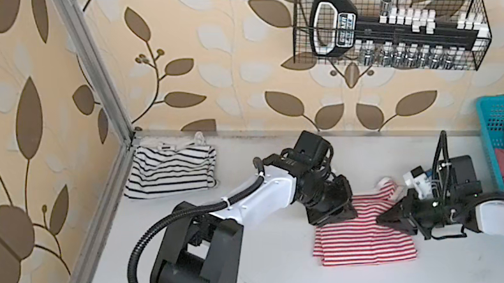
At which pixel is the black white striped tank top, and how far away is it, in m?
(162, 168), 1.122 m
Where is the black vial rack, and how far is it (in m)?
(402, 37), 0.849 m
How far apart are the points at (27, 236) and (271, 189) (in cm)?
53.1
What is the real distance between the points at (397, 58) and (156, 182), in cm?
61.4
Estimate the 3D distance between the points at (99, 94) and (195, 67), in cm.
25.0
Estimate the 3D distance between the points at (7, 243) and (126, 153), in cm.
48.8
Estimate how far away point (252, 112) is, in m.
1.215
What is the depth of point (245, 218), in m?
0.624
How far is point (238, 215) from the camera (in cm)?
60.5
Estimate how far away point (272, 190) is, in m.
0.693
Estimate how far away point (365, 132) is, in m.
1.262
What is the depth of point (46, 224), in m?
0.931
